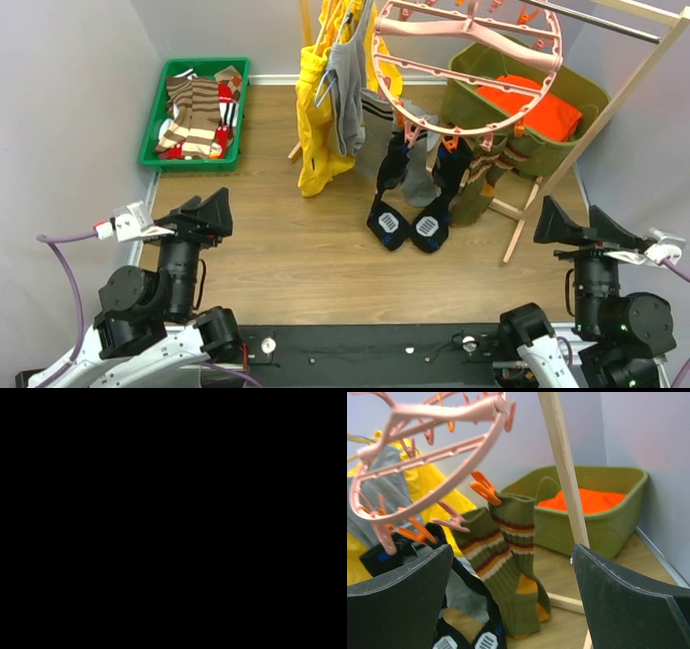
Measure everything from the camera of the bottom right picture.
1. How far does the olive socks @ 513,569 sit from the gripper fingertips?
Estimated at 240 mm.
